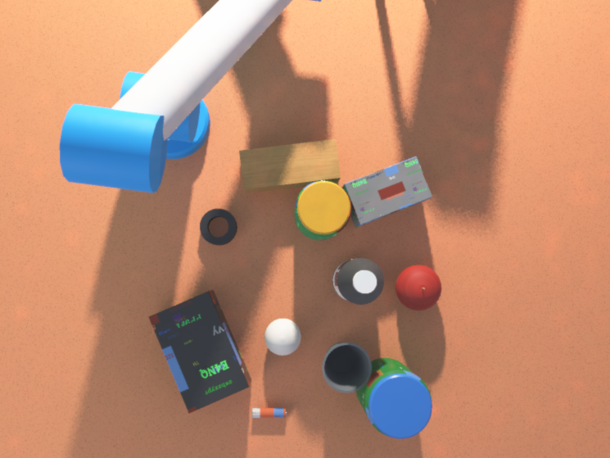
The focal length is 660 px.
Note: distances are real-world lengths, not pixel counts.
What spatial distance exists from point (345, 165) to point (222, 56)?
30.9 centimetres

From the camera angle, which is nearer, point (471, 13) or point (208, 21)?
point (208, 21)

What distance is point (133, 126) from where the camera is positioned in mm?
702

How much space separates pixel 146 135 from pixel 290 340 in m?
0.401

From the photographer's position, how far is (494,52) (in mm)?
1054

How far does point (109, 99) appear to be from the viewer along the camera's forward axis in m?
1.035

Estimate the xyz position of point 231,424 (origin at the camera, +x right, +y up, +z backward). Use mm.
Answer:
(-112, -297, -1008)

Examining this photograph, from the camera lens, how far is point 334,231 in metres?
0.900

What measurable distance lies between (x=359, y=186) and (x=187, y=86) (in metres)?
0.308

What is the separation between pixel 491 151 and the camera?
3.425ft

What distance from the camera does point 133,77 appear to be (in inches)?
35.51

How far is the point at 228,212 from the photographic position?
100.9 centimetres

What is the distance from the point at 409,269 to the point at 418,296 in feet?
0.139

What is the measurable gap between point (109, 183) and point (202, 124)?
1.002 ft

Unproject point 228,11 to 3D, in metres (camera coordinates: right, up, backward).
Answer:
(-0.093, 0.266, -0.816)

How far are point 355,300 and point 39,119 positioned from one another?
22.13 inches

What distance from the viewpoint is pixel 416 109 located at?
1.045 metres

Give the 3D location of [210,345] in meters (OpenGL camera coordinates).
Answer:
(-0.135, -0.166, -0.951)

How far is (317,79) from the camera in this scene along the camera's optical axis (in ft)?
3.428
